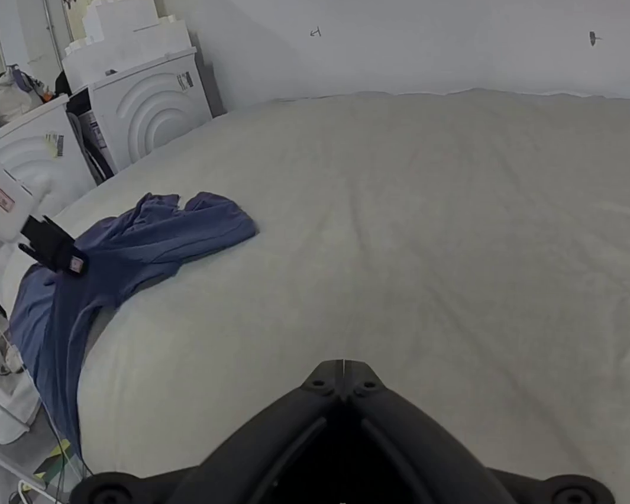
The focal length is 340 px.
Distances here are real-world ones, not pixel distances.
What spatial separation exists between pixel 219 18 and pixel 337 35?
0.636 metres

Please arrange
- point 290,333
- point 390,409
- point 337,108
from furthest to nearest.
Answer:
point 337,108
point 290,333
point 390,409

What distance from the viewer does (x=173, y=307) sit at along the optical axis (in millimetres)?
391

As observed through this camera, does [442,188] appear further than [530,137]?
No

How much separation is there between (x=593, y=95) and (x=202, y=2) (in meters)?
1.686

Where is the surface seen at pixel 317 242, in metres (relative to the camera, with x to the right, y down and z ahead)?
(0.004, -0.012, 0.419)

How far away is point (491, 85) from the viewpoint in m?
0.901

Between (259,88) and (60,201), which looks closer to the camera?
(60,201)

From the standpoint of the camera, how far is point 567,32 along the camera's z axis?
2.163 feet

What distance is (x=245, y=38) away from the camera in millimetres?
1275

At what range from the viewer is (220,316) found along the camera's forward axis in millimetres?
360

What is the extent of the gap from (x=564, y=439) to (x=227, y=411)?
0.871 feet

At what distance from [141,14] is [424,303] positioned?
62.00 inches

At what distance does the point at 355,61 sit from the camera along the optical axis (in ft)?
3.621

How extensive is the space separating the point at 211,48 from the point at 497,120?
4.591ft

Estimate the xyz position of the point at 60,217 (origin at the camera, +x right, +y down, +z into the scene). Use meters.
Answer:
(-0.771, -0.080, 0.831)

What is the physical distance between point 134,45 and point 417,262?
4.724ft

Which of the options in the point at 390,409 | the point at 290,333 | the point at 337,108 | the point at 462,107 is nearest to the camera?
the point at 390,409

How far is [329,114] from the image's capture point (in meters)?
0.916

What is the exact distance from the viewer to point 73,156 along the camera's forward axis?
3.217 feet

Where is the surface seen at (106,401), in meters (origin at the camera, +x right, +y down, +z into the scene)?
(-0.226, 0.165, 0.299)

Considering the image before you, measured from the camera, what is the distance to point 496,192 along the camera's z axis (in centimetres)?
40.4

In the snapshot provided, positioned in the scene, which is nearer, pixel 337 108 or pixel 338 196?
pixel 338 196
